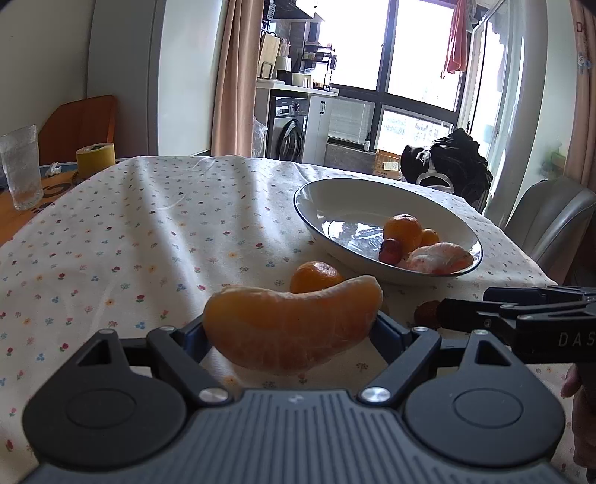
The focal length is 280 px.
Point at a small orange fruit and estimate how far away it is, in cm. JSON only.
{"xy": [313, 276], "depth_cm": 18.3}
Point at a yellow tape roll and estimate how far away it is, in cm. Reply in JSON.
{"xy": [94, 158], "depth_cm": 37.9}
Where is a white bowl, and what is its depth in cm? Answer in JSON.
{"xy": [344, 214], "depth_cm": 32.5}
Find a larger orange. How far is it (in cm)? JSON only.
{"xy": [280, 333], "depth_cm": 11.5}
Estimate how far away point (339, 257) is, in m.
0.231
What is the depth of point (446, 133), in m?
2.264
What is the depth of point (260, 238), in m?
0.263
